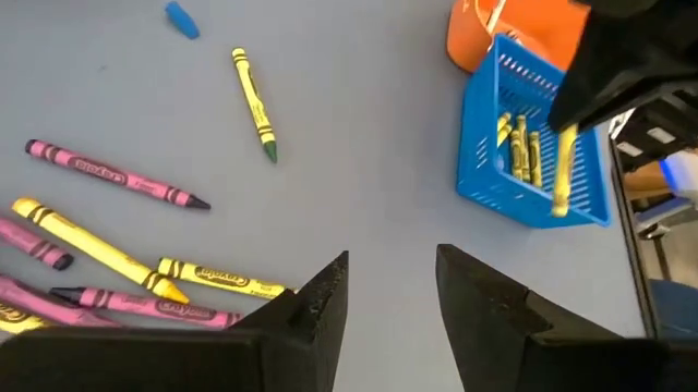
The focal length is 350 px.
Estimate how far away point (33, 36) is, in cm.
20.4
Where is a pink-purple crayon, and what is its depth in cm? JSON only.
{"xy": [41, 150], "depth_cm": 17.9}
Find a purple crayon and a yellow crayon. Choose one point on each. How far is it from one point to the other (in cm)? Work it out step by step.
Purple crayon: pixel (158, 308), depth ≈ 17.2 cm
Yellow crayon: pixel (27, 207), depth ≈ 16.6 cm
Difference in the image plane ≈ 7.7 cm
Depth difference = 17.2 − 16.6 = 0.6 cm
Straight-line distance = √(difference in the image plane² + depth difference²) = √(7.7² + 0.6²) = 7.7 cm
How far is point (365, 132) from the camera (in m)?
0.276
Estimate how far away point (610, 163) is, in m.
0.406
